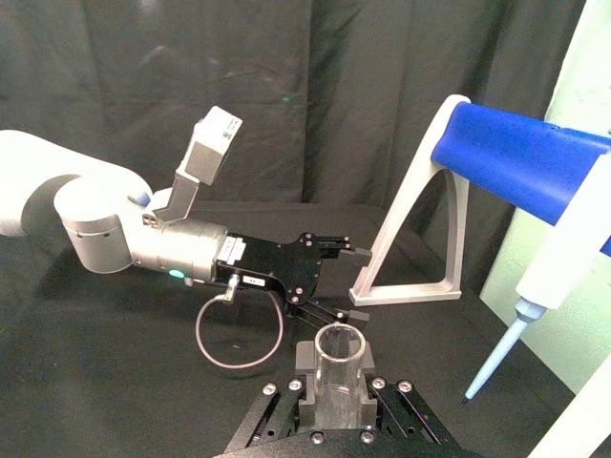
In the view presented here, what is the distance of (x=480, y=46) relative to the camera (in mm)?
711

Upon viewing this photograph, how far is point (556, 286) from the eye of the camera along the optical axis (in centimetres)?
24.6

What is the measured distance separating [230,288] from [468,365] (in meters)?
0.292

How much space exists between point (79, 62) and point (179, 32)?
0.188 meters

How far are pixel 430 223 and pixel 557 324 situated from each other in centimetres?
33.4

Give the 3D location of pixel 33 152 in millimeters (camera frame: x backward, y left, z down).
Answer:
(-364, 265, -76)

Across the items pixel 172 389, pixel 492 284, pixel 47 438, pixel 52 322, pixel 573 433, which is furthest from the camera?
pixel 492 284

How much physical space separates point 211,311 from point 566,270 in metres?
0.370

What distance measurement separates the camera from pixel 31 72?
2.188 feet

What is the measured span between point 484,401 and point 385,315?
0.152m

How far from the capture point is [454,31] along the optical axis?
696mm

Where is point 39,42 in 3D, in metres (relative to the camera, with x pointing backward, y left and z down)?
(-0.646, 0.459, -0.325)

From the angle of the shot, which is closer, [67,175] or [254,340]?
[67,175]

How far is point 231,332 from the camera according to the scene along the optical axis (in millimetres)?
434

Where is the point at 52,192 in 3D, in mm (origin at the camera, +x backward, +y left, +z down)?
(-366, 248, -37)

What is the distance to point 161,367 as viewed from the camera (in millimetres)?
382

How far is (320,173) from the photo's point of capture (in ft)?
2.682

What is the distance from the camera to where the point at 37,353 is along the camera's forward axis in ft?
1.251

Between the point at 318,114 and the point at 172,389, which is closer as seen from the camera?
the point at 172,389

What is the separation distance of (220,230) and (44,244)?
65.4cm

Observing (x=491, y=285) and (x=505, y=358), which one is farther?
(x=491, y=285)

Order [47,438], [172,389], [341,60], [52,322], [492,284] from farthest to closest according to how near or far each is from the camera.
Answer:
[492,284] > [341,60] > [52,322] > [172,389] > [47,438]

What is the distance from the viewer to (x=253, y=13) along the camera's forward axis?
64.5cm
